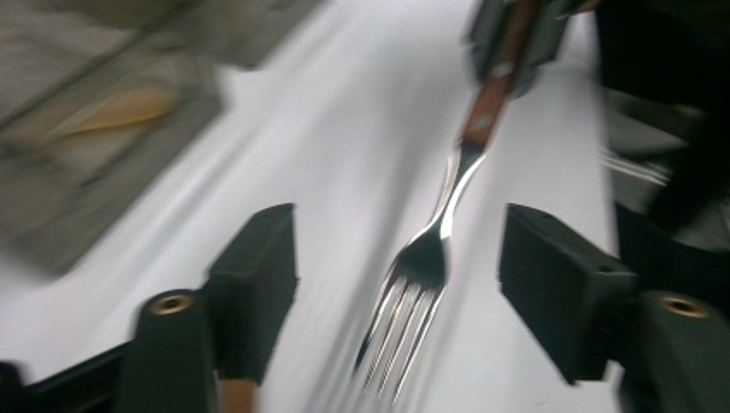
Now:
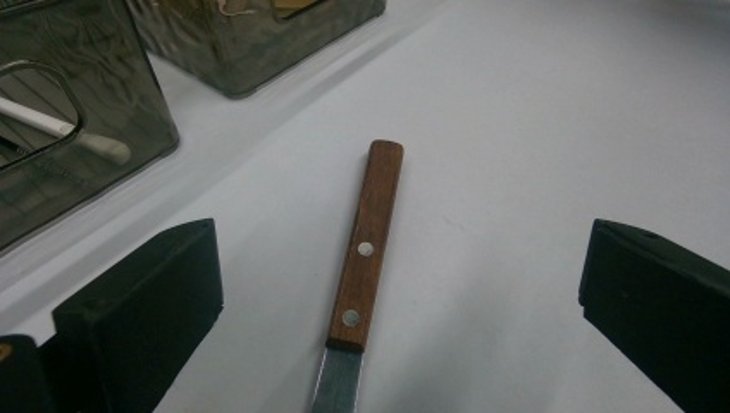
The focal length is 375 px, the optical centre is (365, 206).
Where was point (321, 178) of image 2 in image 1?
hidden
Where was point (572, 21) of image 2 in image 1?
[423, 84]
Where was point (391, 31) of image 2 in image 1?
[241, 132]
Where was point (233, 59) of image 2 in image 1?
[40, 243]
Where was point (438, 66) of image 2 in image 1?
[295, 171]
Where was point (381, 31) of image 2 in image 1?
[230, 134]
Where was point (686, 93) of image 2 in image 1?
[527, 156]
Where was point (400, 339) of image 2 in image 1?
out of view
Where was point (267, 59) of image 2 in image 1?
[91, 219]
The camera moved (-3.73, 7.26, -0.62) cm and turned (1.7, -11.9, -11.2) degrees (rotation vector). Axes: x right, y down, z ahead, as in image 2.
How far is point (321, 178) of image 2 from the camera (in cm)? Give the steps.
In image 1: hidden, so can't triangulate
Depth ≈ 17.8 cm
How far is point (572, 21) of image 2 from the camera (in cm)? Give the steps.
In image 1: (423, 84)
Lens distortion: small
Without the rotation = (423, 84) rotated by (-1.7, 11.9, 11.2) degrees = (529, 111)
Shift in y = 111 - 21 = 90 px
Pixels from centre = 111 - 206 = -95 px
Depth = (focal length * move down - pixels from centre * move ahead) / shift = (375 * 7.26 - (-95) * (-0.62)) / 90 = (2722.5 - 58.9) / 90 = 2663.6 / 90 = 29.6 cm
